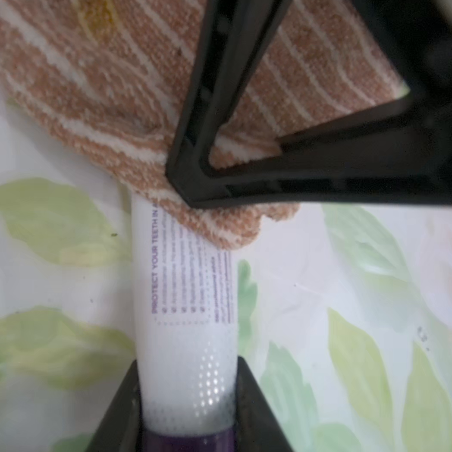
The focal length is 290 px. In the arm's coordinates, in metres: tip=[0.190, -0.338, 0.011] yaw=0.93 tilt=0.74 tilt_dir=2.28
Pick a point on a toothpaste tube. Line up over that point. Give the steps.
Toothpaste tube: pixel (184, 284)
Spot straight below the gripper: (193, 378)
Offset right in the picture: about -0.006 m
Offset up in the picture: about 0.028 m
Picture right, in the arm's axes = (cos(yaw), sin(yaw)) = (cos(0.93), sin(0.93)) = (0.598, 0.802)
Picture up, in the arm's axes = (-sin(yaw), cos(yaw)) = (-0.802, 0.598)
Move = offset right * picture right + offset up * picture up = -0.006 * (0.598, 0.802) + 0.028 * (-0.802, 0.598) = (-0.026, 0.012) m
Goal = tip + move = (0.190, -0.338) + (-0.026, 0.012) = (0.164, -0.326) m
Length of the move = sqrt((-0.026)^2 + 0.012^2) = 0.029 m
Lined up to begin with (within 0.02 m)? 0.029 >= 0.02, so no
